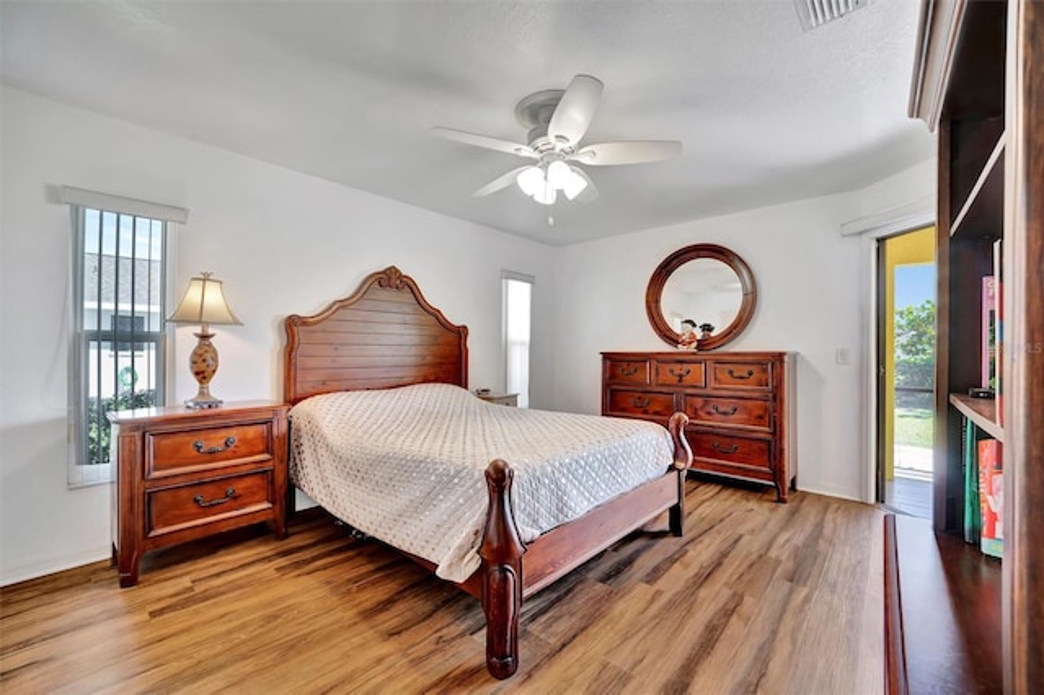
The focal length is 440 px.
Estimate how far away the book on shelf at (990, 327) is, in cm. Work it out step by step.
Opposite edges: (990, 275), (987, 388)
Physical span ≈ 27.2 cm
Span in the image = √((990 − 987)² + (388 − 275)²) = 113 px
Depth = focal length × physical span / span in the image = 440 × 27.2 / 113 = 105.9 cm
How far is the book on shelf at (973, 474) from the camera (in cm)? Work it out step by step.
Opposite edges: (973, 423), (973, 544)
Physical span ≈ 29.8 cm
Span in the image = 544 − 423 = 121 px
Depth = focal length × physical span / span in the image = 440 × 29.8 / 121 = 108.4 cm
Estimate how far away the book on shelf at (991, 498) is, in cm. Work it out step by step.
Opposite edges: (989, 438), (992, 556)
Physical span ≈ 26.6 cm
Span in the image = √((992 − 989)² + (556 − 438)²) = 118 px
Depth = focal length × physical span / span in the image = 440 × 26.6 / 118 = 99.2 cm
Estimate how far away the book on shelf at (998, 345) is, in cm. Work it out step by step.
Opposite edges: (998, 239), (998, 424)
Physical span ≈ 39.2 cm
Span in the image = 424 − 239 = 185 px
Depth = focal length × physical span / span in the image = 440 × 39.2 / 185 = 93.2 cm
